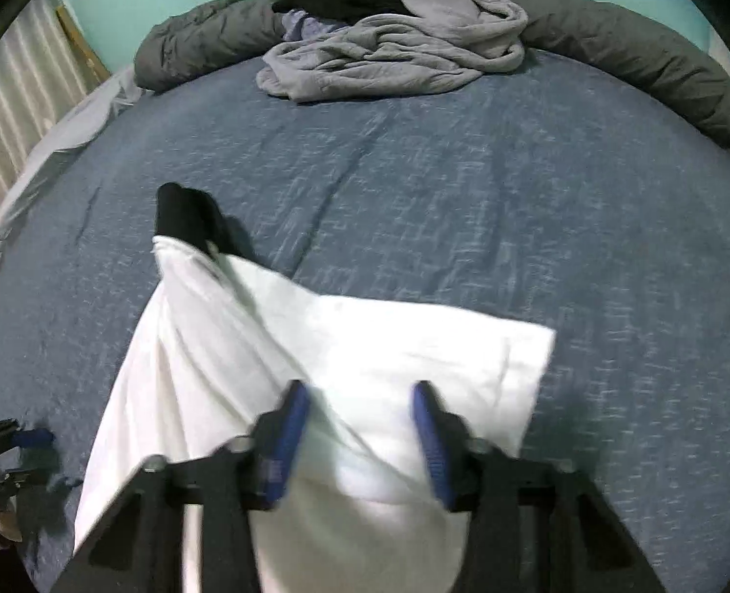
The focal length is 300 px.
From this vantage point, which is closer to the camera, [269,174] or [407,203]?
[407,203]

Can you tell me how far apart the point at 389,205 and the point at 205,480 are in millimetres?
181

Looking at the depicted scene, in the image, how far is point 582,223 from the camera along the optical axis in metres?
0.167

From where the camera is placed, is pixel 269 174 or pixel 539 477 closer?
pixel 539 477

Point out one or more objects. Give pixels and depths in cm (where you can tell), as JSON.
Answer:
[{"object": "white garment", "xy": [311, 349], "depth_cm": 14.4}, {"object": "dark rolled duvet", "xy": [629, 41]}, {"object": "black band", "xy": [184, 214]}]

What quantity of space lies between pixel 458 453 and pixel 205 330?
120mm

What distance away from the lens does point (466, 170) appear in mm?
205

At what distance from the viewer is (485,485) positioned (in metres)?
0.062

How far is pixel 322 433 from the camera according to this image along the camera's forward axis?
0.116 meters

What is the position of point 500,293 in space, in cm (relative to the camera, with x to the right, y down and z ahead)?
(7.3, -0.2, 15.0)

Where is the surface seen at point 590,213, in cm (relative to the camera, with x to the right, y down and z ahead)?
(16.7, -6.4, 17.1)

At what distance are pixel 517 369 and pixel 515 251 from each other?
7.4 centimetres

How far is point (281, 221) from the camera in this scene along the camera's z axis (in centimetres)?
19.7

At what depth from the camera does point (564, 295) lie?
0.469 feet

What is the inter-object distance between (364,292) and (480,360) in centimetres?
7.0

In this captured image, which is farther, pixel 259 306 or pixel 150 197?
pixel 150 197

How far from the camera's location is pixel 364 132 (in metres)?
0.250

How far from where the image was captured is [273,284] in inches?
6.33
